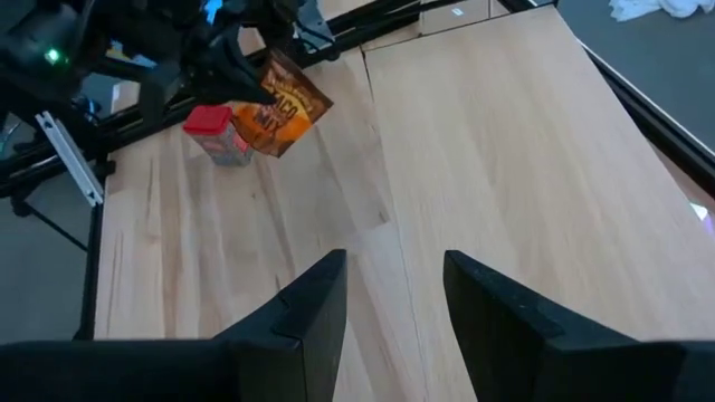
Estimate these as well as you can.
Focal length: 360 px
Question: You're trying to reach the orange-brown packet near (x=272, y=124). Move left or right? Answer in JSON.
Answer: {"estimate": "left"}

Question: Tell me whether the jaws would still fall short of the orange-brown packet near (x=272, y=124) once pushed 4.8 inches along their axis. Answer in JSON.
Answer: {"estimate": true}

